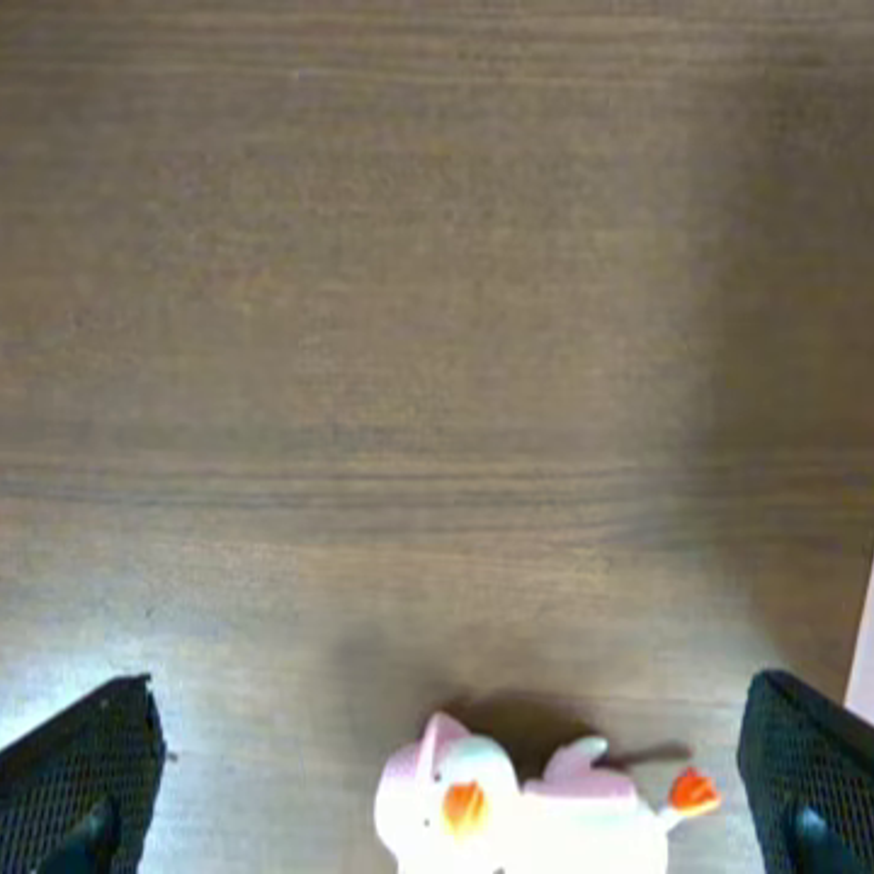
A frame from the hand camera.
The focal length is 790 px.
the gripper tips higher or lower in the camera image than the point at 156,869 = higher
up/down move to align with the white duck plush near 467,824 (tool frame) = down by 0.171 meters
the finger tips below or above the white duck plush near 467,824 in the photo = above
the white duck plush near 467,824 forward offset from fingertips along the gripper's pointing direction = 0.117 meters
